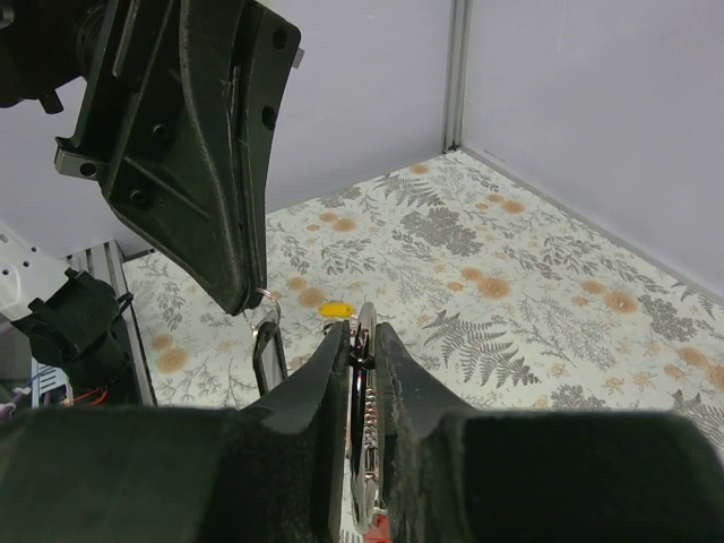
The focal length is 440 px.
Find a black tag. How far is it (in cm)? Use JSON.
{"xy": [268, 360], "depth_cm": 16.5}
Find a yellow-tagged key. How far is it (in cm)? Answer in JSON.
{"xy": [336, 309], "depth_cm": 61.7}
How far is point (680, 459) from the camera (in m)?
0.032
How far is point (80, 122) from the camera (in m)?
0.178
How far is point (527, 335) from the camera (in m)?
0.571
